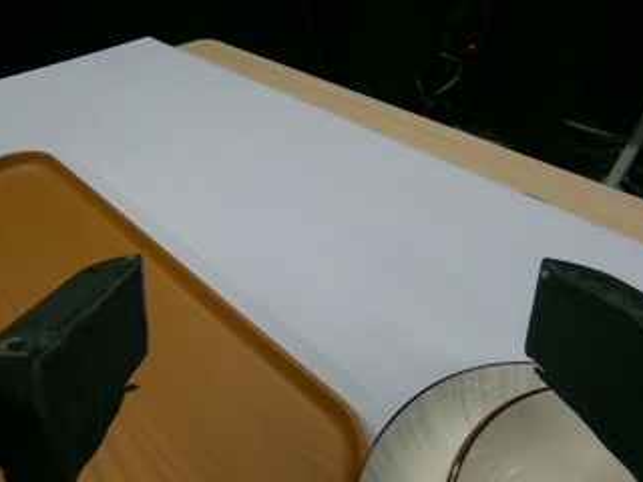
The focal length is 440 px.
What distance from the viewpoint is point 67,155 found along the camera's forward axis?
0.382m

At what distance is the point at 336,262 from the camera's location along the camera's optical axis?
0.294 m

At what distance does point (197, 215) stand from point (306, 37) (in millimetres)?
1252

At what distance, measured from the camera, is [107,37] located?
0.966 m

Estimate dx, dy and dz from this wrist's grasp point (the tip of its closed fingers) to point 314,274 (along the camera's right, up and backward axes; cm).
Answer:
(-0.6, -1.5, -17.2)

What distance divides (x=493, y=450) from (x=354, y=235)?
0.163 metres

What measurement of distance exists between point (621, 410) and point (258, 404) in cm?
16.8

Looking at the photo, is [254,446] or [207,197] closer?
[254,446]

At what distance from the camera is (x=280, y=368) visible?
0.739 ft

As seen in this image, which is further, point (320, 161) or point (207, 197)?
point (320, 161)

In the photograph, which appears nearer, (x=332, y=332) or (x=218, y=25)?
(x=332, y=332)

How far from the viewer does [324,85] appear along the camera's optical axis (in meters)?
0.545

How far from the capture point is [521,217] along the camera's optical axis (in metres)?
0.334

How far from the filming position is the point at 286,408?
8.32 inches

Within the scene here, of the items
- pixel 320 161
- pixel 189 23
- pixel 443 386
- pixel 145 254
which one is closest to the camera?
pixel 443 386

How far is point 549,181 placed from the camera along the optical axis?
408mm

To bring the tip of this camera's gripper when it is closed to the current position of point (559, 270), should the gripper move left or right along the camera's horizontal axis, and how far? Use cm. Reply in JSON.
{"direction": "right", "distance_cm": 4.5}

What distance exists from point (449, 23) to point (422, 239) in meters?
1.500

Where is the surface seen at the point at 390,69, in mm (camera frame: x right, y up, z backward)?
(214, 534, -1373)

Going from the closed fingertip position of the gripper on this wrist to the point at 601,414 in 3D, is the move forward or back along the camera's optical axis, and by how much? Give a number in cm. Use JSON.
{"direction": "back", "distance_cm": 3.5}

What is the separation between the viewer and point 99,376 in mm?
68

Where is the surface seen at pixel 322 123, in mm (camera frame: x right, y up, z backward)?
(0, 116, -432)

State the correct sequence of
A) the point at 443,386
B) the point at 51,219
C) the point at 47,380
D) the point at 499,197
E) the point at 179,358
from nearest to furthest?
1. the point at 47,380
2. the point at 443,386
3. the point at 179,358
4. the point at 51,219
5. the point at 499,197

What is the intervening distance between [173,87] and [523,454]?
476 mm

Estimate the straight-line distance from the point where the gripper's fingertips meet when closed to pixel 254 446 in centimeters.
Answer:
12.6

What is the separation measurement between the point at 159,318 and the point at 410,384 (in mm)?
144

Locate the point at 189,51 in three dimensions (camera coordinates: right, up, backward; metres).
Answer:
(-0.190, 0.274, -0.617)
